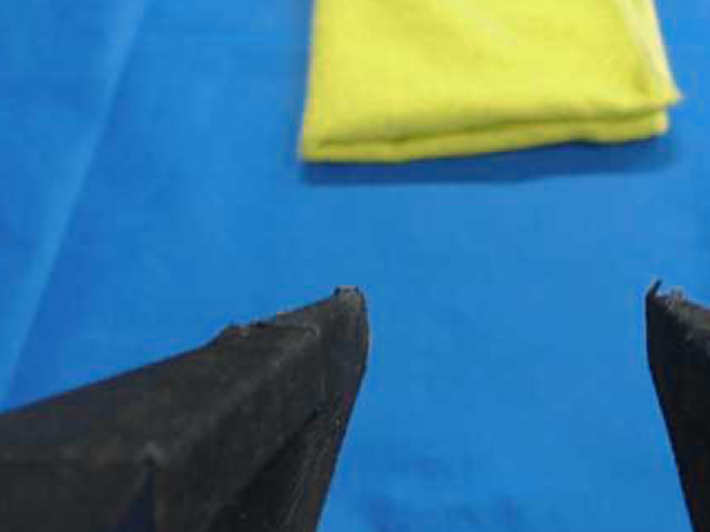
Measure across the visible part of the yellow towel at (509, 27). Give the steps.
Actual span: about 14.7 cm
Edge pixels: (312, 34), (657, 23)
Apparent span = sqrt((657 - 312)^2 + (34 - 23)^2) = 345 px
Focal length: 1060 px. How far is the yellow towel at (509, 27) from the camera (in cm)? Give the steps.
Distance from the camera = focal length * actual span / apparent span = 1060 * 14.7 / 345 = 45.2 cm
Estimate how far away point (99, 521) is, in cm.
9.0
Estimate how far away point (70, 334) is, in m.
0.378
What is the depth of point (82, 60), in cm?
47.6
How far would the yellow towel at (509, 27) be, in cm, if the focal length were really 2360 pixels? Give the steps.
Distance from the camera = focal length * actual span / apparent span = 2360 * 14.7 / 345 = 100.6 cm
